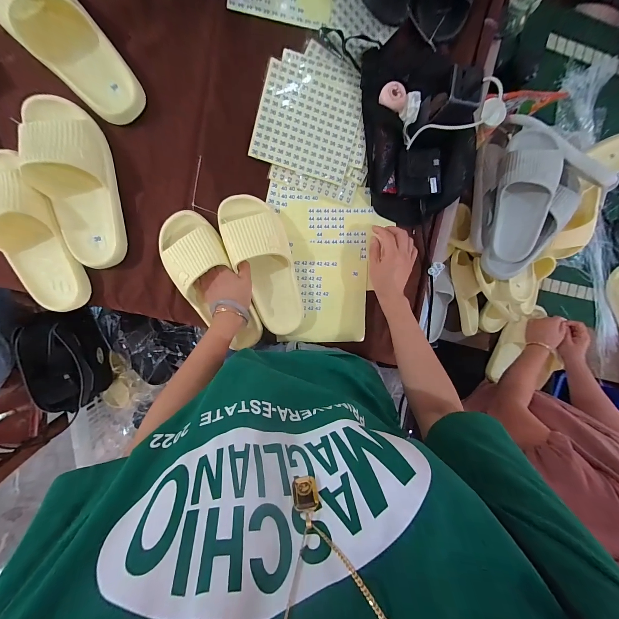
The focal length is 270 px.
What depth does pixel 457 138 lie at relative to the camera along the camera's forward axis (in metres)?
0.470

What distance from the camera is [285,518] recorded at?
18.8cm

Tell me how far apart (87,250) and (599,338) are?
4.726ft

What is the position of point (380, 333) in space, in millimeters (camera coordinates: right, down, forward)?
(142, 49, 550)

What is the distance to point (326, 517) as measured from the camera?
0.184 meters

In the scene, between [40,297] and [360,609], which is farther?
[40,297]

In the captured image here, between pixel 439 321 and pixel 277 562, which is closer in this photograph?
pixel 277 562

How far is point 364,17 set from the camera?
1.567 feet

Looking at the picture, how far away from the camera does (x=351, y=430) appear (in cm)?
24.2

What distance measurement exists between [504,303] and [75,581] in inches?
35.57

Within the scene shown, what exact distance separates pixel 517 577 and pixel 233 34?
74.2 cm

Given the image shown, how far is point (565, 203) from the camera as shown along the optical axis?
1.930ft

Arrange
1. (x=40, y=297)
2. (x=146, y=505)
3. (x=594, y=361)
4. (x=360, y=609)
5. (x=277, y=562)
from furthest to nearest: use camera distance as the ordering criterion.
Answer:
(x=594, y=361)
(x=40, y=297)
(x=146, y=505)
(x=277, y=562)
(x=360, y=609)

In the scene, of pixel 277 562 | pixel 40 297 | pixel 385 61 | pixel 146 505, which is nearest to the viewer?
pixel 277 562

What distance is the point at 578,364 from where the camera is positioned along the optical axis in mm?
803

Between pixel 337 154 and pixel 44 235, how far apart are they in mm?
497

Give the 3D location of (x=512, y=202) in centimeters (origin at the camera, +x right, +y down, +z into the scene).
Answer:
(43.7, -23.0, 58.6)

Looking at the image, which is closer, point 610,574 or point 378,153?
point 610,574

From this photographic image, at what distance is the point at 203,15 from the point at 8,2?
0.262m

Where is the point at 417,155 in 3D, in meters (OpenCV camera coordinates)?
(0.191, -0.274, 0.485)

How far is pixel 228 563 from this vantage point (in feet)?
0.519

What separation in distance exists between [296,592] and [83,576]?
0.414ft

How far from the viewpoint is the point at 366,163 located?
0.496 meters
